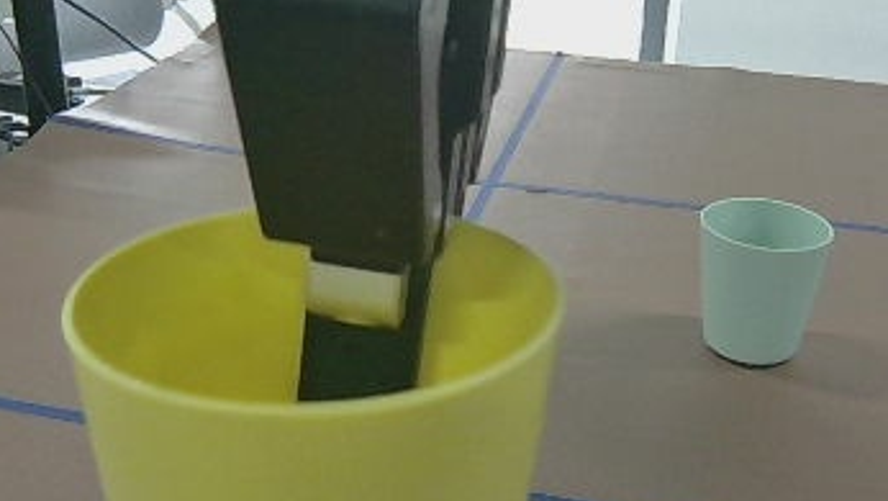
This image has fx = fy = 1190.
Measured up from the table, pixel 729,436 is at 0.000 metres.
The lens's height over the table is 0.374 metres.
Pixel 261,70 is 0.317 metres above the table.
